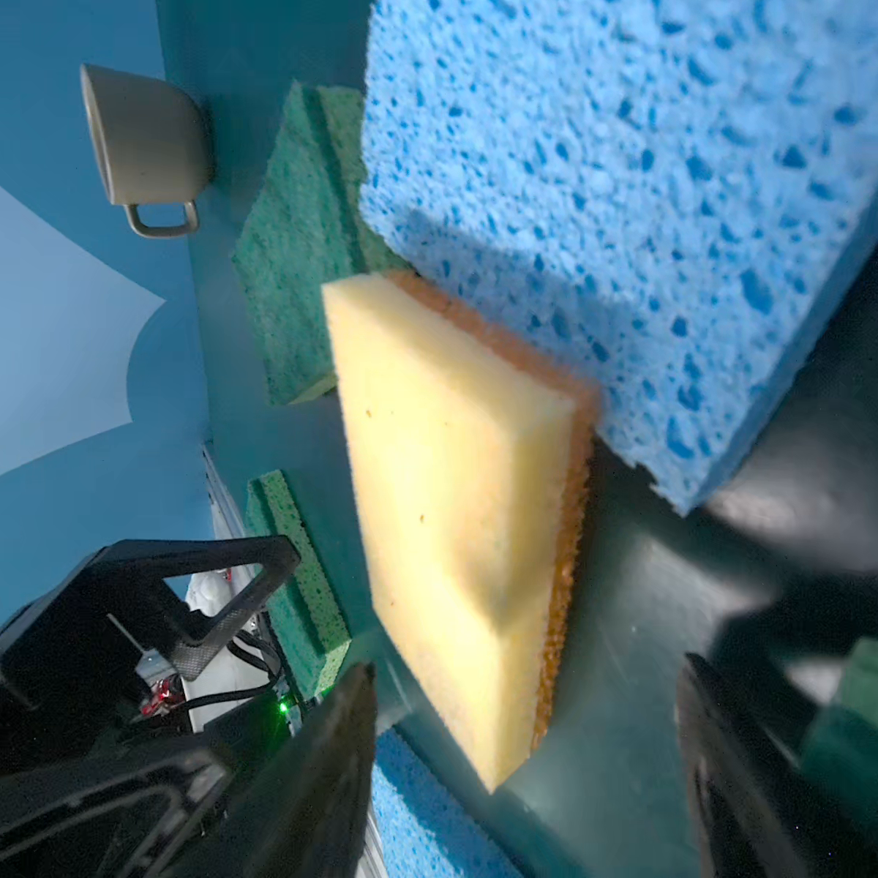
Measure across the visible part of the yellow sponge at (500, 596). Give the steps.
Actual span ~ 11.5 cm
Edges: (452, 298), (527, 758)
Span in pixels = sqrt((527 - 452)**2 + (758 - 298)**2) = 466 px
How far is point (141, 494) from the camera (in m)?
0.56
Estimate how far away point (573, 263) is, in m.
0.09
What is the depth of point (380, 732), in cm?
26.1
